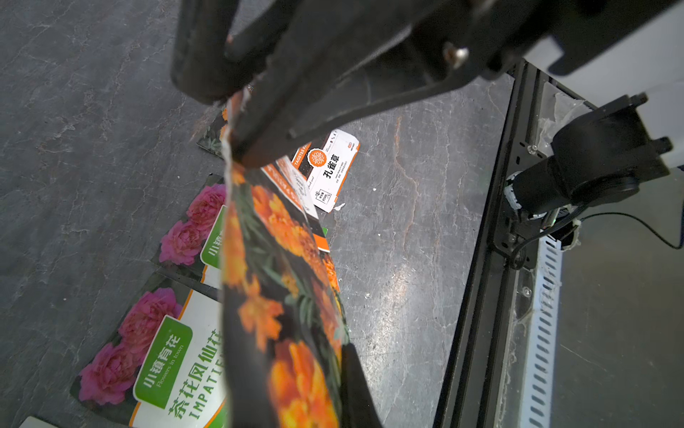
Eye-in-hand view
Looking at this photo, what's the depth of the surface at column 561, row 400? Use mm. Number only.
289
What is the depth value of the surface at column 61, row 302? Use mm. Number only.
210
Work out how far the surface at column 536, row 272 is from the camera's viewpoint. Use mm. Number only.
335
Measured from the camera, is the surface at column 501, row 333 farther than the surface at column 70, row 207?
Yes.
So how far away from us is the surface at column 79, row 369 in this picture? Use mm. Number only.
200
Determine the distance from the surface at column 501, row 333 to the surface at column 536, row 272. Use mm. Number only.
105
How far back from the lens is the surface at column 602, row 266? Use mm. Number only.
369
